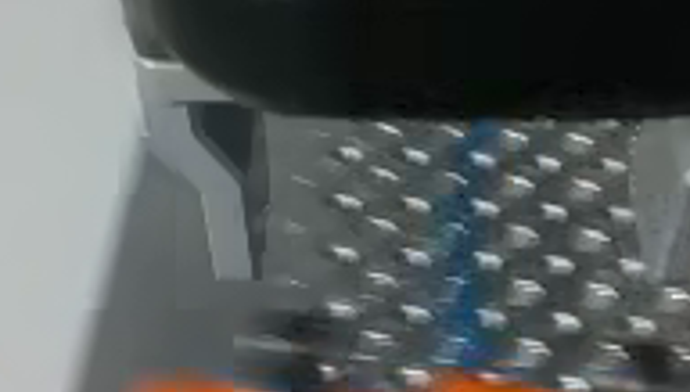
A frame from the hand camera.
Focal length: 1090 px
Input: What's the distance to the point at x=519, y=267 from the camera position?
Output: 300 mm
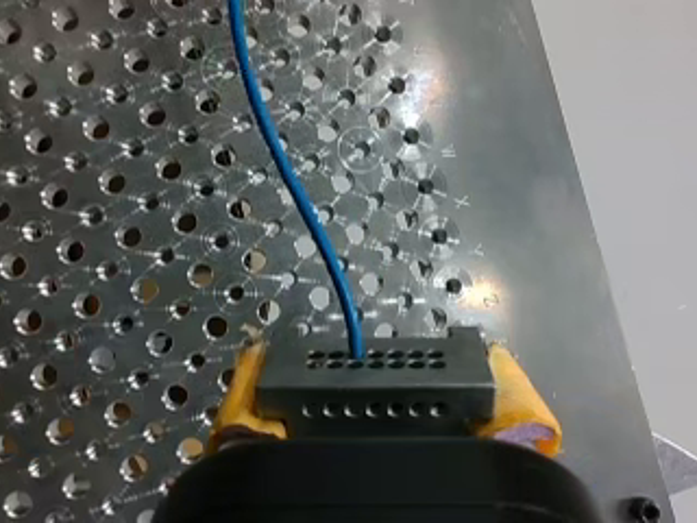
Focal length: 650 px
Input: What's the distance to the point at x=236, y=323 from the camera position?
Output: 240 mm
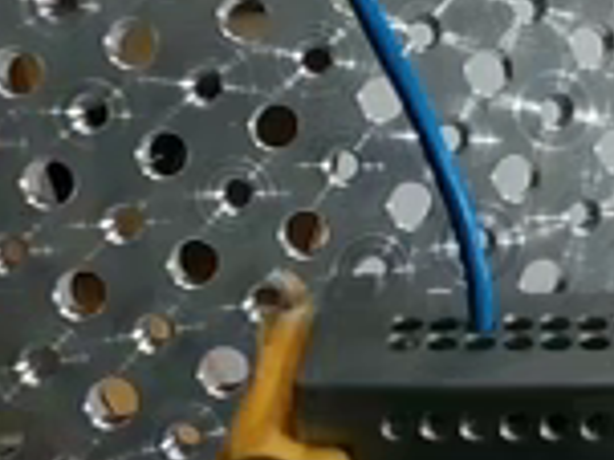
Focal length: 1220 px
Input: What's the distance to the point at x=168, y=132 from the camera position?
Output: 222 mm
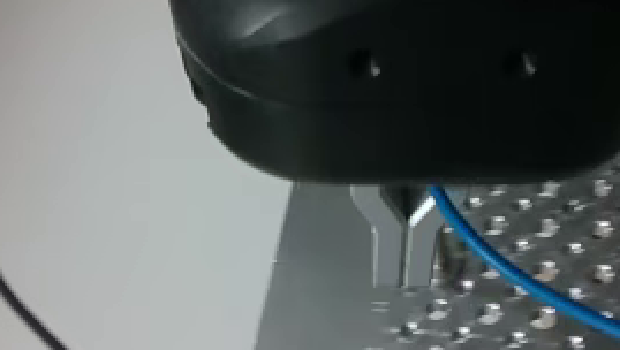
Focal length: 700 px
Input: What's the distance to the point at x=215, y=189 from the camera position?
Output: 332 mm
